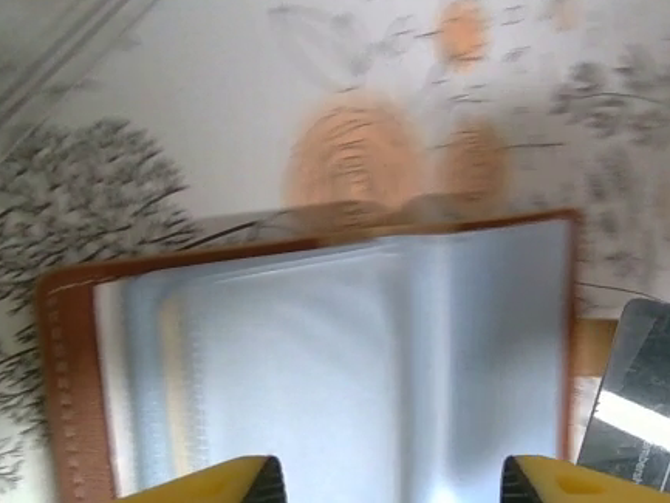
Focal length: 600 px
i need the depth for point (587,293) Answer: 21.5 cm
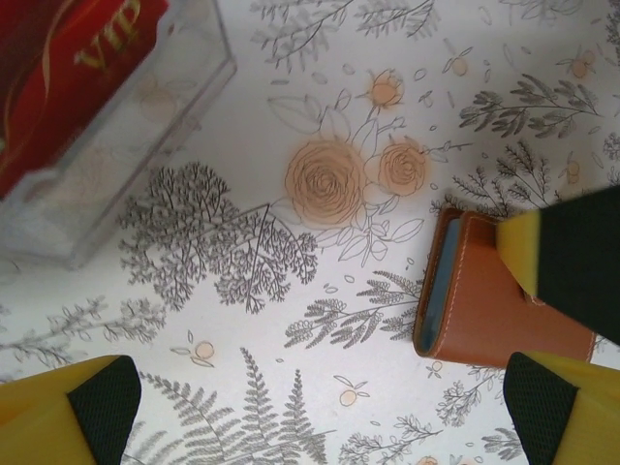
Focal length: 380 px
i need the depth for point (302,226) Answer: 17.2 cm
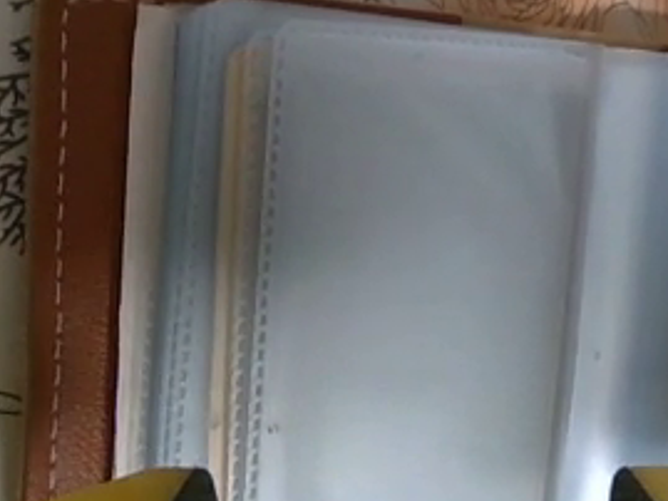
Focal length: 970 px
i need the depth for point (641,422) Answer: 16.3 cm
